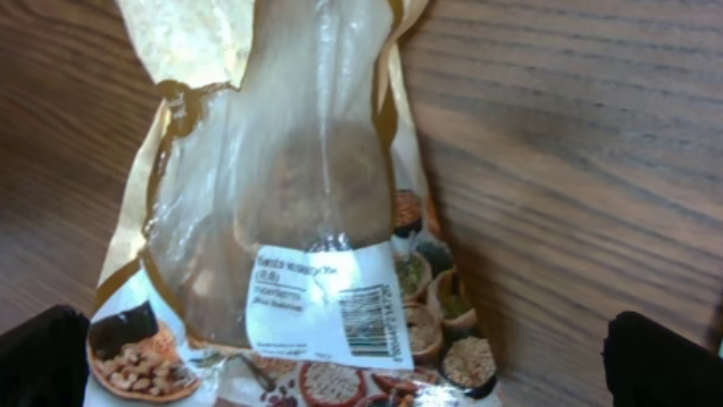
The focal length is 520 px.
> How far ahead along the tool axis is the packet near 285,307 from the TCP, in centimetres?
roughly 4.4 centimetres
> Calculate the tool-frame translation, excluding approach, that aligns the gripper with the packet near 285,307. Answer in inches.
0.9 inches to the left / 1.3 inches down
